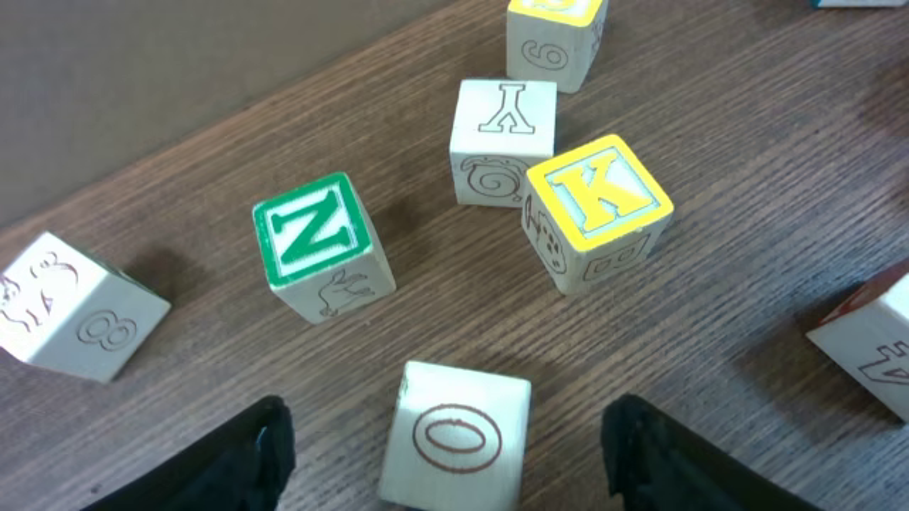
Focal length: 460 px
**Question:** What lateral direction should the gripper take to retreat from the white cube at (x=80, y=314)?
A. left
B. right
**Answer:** B

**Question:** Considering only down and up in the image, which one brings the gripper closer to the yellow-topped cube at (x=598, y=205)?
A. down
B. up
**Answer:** B

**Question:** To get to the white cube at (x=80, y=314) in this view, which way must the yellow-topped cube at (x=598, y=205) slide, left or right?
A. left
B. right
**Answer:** A

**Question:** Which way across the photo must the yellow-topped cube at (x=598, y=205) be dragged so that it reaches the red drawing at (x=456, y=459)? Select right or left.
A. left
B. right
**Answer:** A

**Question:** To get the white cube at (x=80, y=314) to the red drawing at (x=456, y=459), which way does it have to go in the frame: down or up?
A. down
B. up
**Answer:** A

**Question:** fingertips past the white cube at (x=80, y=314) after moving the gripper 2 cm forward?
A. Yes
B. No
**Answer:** B

